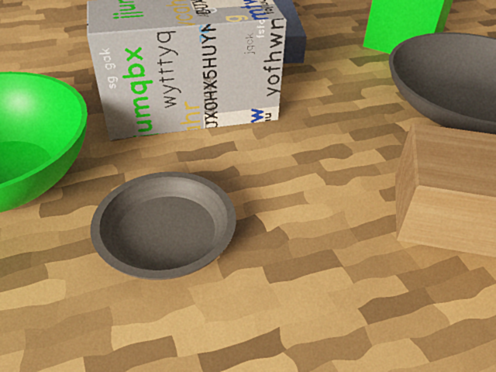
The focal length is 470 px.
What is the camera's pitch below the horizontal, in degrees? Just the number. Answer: 43
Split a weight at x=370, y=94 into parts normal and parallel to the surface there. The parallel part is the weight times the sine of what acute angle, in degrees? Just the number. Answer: 0
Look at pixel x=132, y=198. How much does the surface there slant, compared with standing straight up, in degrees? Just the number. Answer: 43
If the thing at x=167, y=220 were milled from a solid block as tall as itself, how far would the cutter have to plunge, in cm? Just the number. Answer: 0.9
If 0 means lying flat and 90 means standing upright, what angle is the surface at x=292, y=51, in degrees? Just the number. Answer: 90
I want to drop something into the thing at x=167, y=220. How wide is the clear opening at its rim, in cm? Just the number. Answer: 6.5
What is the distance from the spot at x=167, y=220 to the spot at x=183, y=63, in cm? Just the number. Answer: 9.7
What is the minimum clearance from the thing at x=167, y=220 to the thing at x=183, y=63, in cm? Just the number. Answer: 5.1
